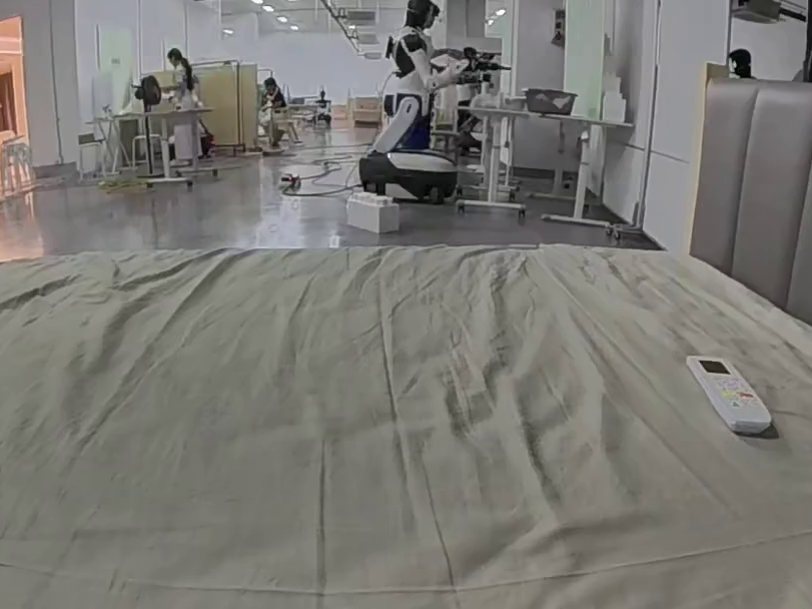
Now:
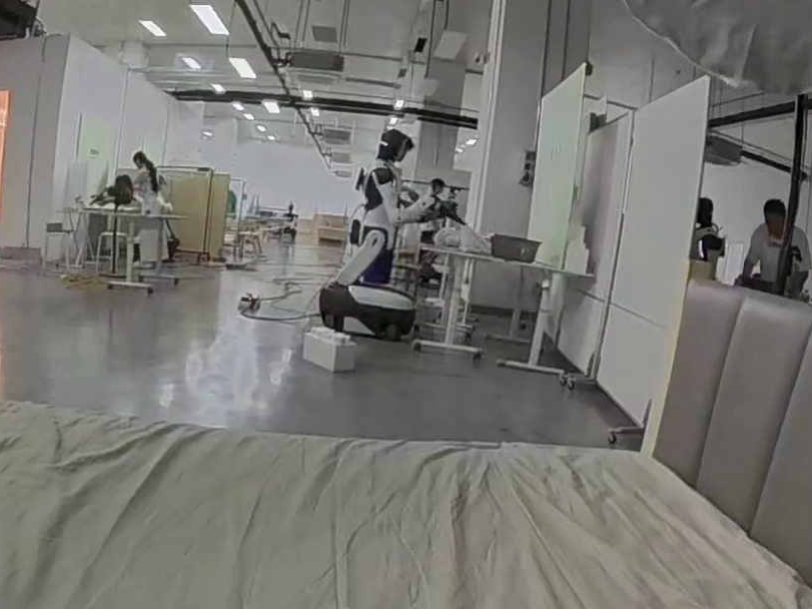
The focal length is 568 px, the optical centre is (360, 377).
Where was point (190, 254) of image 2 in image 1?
[226, 147]
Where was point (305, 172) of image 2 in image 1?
[334, 57]
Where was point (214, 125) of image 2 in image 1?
[234, 22]
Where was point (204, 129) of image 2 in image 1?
[225, 27]
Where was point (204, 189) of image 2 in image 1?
[232, 82]
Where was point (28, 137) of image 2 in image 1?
[47, 59]
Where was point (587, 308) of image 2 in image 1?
[628, 159]
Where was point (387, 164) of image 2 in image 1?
[416, 31]
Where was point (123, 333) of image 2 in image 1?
[168, 224]
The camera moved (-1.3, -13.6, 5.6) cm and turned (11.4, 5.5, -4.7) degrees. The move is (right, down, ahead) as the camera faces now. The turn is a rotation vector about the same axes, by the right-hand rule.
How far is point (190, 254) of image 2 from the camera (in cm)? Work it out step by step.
Match in image 1: (226, 147)
Lens distortion: too large to triangulate
Depth by eye ≈ 673.1 cm
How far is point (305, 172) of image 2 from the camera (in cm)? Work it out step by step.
Match in image 1: (334, 57)
Lens distortion: too large to triangulate
Depth by eye ≈ 670.6 cm
